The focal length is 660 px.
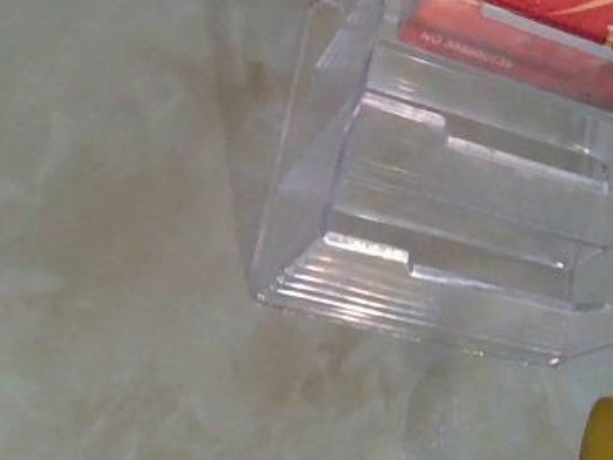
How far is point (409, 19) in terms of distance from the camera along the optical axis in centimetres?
16.7

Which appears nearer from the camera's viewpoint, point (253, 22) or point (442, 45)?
point (442, 45)

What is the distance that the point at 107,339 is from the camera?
17.7 cm

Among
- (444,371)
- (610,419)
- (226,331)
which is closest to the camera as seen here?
(610,419)

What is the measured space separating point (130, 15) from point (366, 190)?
0.088 metres

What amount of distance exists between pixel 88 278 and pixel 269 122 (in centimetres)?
6.9

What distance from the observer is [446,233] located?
8.33 inches

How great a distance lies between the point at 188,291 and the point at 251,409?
0.038 metres

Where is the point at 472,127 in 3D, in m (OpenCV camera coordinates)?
(0.053, -0.033, 0.213)

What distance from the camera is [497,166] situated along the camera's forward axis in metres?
0.218

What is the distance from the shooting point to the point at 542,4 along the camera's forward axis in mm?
159

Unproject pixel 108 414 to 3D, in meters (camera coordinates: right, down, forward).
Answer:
(-0.054, 0.050, 0.177)

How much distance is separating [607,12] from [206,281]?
4.90 inches

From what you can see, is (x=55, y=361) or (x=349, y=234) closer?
(x=55, y=361)

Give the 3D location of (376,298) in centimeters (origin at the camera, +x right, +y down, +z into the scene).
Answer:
(2.1, 2.0, 20.3)

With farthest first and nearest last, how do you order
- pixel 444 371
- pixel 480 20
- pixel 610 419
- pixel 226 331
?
pixel 444 371
pixel 226 331
pixel 480 20
pixel 610 419

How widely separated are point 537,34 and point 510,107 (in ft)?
0.095

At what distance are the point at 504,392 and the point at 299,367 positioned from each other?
0.069 meters

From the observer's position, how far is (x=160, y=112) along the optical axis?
0.185 m

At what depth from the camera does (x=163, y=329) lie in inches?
7.18

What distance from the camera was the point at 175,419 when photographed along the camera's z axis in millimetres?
182

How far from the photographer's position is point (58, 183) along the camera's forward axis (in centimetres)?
17.5
